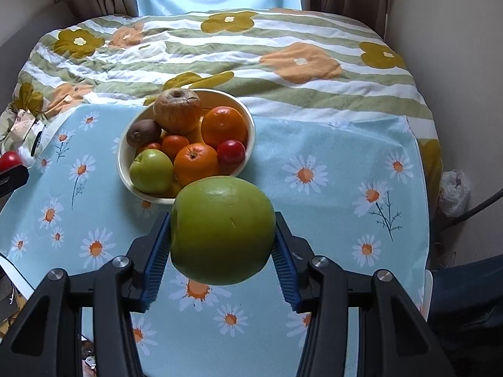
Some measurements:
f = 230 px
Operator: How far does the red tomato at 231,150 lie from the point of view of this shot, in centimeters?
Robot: 26.6 centimeters
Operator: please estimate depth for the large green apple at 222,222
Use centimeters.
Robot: 9.9 centimeters
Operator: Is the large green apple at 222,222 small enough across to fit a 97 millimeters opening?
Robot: yes
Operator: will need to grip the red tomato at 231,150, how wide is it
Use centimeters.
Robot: 3.4 centimeters
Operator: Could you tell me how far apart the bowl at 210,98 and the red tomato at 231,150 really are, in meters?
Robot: 0.132 meters
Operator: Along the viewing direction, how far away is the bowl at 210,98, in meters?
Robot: 0.360 meters
